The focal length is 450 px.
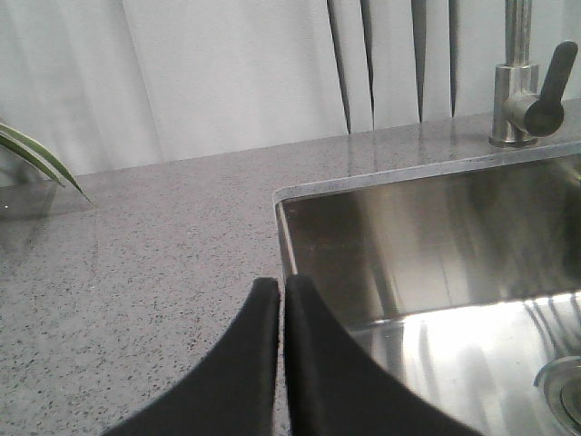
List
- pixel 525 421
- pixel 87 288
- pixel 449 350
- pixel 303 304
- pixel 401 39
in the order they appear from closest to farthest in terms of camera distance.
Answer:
pixel 303 304
pixel 87 288
pixel 525 421
pixel 449 350
pixel 401 39

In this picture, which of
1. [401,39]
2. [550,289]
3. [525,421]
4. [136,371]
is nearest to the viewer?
[136,371]

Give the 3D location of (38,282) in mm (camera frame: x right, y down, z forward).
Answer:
(-207, 72, 386)

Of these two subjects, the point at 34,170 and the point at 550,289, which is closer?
the point at 550,289

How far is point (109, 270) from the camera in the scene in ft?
1.27

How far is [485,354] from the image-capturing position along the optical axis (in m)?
0.49

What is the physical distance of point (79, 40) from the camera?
1.915 ft

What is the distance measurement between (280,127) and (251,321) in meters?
0.58

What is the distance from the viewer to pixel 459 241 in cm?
52.9

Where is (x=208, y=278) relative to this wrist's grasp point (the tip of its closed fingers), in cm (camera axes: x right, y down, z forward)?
(-5.7, 3.3, 23.1)

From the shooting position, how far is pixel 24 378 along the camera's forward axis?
0.911 feet

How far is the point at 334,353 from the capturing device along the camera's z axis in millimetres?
79

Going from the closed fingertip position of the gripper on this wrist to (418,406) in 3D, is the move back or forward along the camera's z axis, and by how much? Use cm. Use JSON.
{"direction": "back", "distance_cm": 5.8}

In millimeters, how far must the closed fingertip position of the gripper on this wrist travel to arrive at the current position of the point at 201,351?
175

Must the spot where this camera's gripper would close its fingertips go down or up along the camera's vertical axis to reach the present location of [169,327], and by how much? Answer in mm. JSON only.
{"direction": "down", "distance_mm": 57}

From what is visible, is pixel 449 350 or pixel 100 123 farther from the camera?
pixel 100 123

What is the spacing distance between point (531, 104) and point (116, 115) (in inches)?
20.13

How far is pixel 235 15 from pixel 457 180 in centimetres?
35.0

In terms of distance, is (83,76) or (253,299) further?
(83,76)

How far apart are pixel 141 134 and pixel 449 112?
1.466ft

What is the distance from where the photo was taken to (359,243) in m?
0.51

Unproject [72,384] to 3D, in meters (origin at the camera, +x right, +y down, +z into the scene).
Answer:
(-0.123, 0.110, 0.267)

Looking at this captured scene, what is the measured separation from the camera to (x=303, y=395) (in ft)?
0.22

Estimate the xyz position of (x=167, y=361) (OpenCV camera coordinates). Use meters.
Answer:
(-0.069, 0.099, 0.273)

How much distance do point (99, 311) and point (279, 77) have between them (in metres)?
0.41

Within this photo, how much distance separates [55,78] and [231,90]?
233 mm

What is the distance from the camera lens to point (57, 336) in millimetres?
311
